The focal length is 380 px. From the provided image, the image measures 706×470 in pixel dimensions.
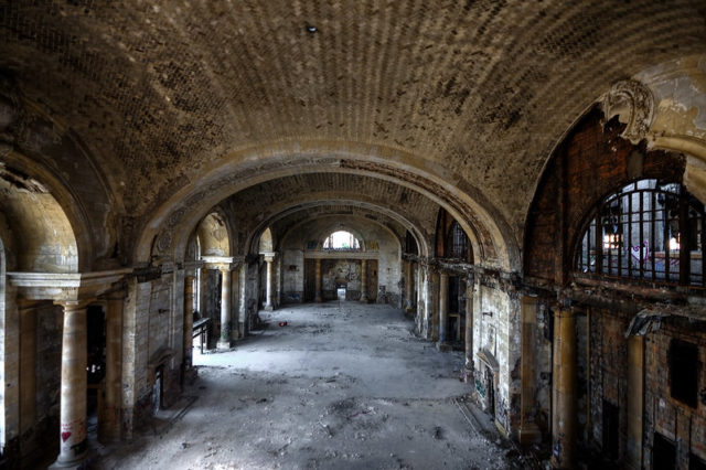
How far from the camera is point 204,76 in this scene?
5.71 metres

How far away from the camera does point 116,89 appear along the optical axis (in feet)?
18.9

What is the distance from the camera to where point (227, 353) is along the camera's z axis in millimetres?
14992

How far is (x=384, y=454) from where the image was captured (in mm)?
7973

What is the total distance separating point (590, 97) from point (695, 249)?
2.56m

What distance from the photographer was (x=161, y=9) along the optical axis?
4.35 meters

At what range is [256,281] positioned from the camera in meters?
19.1

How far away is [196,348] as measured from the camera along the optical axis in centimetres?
1552

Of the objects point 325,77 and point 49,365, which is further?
point 49,365

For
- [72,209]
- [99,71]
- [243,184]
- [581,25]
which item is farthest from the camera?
[243,184]

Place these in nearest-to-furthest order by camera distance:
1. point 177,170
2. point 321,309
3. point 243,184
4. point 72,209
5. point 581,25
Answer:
point 581,25 < point 72,209 < point 177,170 < point 243,184 < point 321,309

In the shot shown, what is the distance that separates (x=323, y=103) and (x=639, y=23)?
452 cm

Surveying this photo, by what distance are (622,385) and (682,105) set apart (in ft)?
20.6

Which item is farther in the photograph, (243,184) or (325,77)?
(243,184)

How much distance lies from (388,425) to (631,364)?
5.46 metres

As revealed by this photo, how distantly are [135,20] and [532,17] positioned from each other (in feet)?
15.3

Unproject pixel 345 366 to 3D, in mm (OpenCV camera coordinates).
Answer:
(-259, 4762, 13547)

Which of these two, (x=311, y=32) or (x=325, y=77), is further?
(x=325, y=77)

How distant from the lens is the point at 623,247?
19.7 feet

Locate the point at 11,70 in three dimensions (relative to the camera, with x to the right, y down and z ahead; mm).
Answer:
(-4584, -2214, 5035)

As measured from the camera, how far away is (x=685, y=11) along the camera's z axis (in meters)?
3.65

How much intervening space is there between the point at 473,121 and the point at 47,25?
6.22 metres

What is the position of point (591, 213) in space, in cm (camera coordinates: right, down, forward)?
(419, -38, 657)
